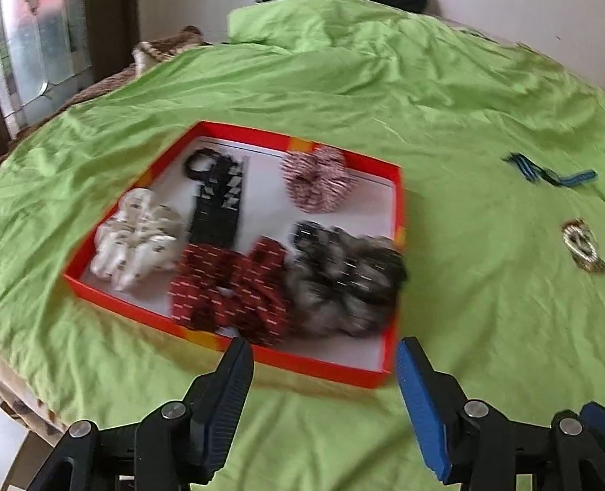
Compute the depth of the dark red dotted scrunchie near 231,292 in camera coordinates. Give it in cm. Roughly 22.0 centimetres.
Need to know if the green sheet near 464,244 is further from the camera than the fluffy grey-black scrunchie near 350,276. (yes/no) Yes.
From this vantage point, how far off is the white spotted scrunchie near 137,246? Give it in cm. Roughly 25.1 centimetres.
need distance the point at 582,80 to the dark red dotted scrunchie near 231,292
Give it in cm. Roughly 86.3 centimetres.
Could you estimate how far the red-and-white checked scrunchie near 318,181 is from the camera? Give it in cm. Roughly 34.1 centimetres.
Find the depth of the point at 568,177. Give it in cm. Roughly 47.9 centimetres.
